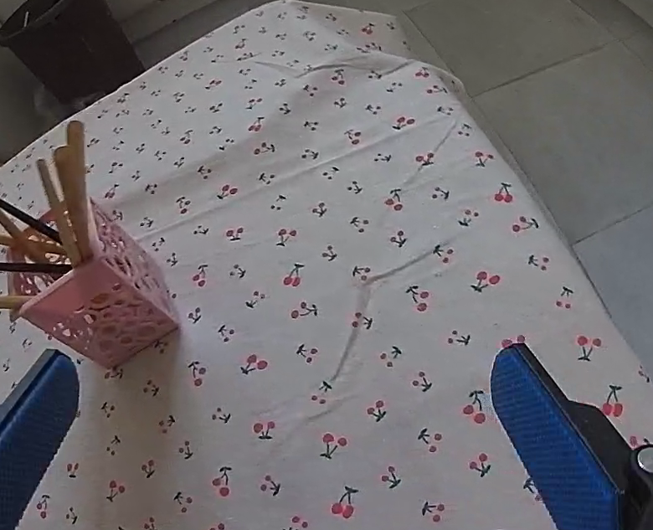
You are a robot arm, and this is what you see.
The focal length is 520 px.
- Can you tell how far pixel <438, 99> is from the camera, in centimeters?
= 39.8
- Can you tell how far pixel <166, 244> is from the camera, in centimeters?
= 40.7
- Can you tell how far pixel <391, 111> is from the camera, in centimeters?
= 40.5
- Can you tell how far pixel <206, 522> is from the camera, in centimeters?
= 27.6
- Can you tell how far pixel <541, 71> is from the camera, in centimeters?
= 72.7
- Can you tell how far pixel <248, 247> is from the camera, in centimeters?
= 37.7
